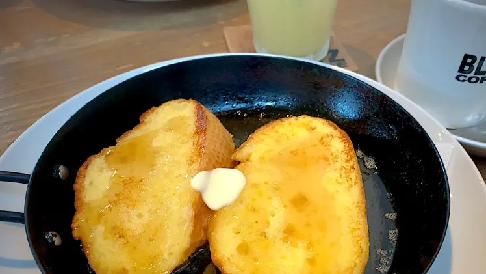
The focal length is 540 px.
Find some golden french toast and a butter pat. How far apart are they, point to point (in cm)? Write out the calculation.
Golden french toast: pixel (295, 228), depth ≈ 25.9 cm
Butter pat: pixel (219, 186), depth ≈ 28.1 cm
Gap in the image plane ≈ 4.5 cm
Depth gap = 28.1 - 25.9 = 2.2 cm
Distance = sqrt(gap in the image plane^2 + depth gap^2) = sqrt(4.5^2 + 2.2^2) = 5.0 cm
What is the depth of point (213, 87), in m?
0.342
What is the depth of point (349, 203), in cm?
27.6
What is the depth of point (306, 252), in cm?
25.2
